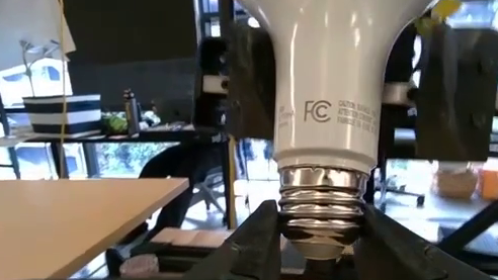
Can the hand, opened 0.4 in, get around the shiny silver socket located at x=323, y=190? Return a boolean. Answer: False
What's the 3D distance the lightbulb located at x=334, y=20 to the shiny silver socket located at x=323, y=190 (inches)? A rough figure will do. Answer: 2 in.
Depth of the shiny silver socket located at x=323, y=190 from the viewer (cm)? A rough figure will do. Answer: 10 cm.
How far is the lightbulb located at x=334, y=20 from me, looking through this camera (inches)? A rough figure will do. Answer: 4 in.
